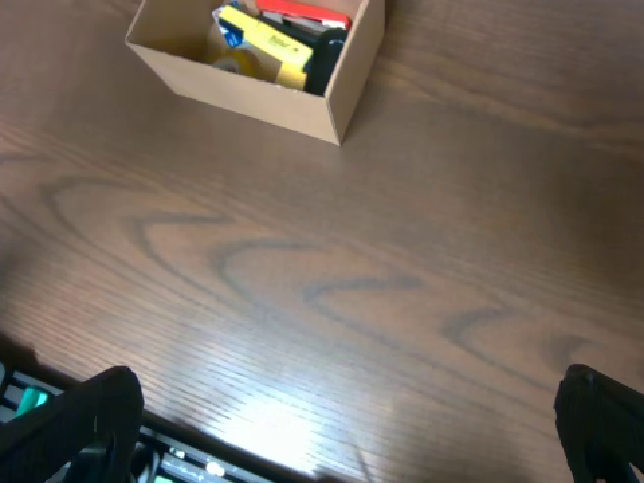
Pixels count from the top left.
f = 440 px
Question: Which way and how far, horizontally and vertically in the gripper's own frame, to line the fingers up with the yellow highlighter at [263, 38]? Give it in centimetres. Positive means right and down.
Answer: (-8.2, -7.4)

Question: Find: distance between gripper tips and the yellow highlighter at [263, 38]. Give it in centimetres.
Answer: 42.2

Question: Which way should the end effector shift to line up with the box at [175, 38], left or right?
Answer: left

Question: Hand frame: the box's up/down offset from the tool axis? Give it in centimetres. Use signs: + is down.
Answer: -7.5

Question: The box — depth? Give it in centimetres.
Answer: 43.0

